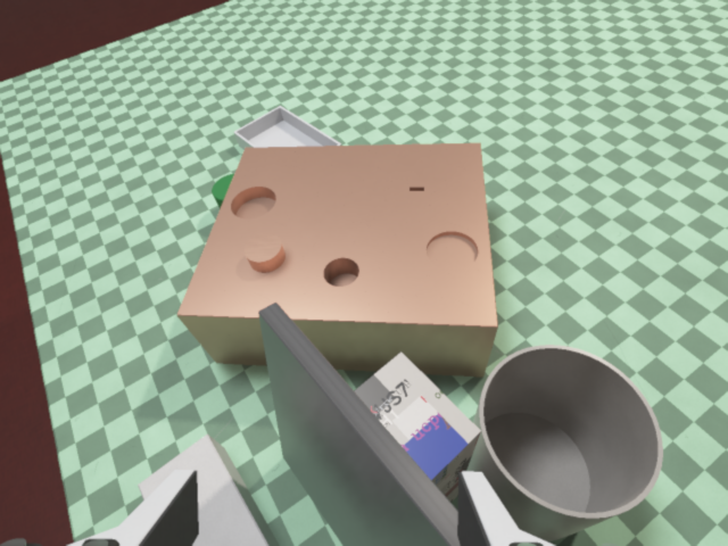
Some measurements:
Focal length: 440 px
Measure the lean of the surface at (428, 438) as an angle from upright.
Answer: Around 90°.
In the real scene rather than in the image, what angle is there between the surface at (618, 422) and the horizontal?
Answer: Around 90°.
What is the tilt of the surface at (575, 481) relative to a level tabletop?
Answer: Around 0°.
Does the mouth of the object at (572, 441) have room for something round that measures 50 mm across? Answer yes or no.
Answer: Yes.
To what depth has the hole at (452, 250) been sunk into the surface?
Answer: Around 4 mm.
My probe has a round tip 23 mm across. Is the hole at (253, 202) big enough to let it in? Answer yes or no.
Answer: Yes.
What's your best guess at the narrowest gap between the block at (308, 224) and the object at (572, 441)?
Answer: Around 25 mm.
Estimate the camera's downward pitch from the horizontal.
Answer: Around 53°.
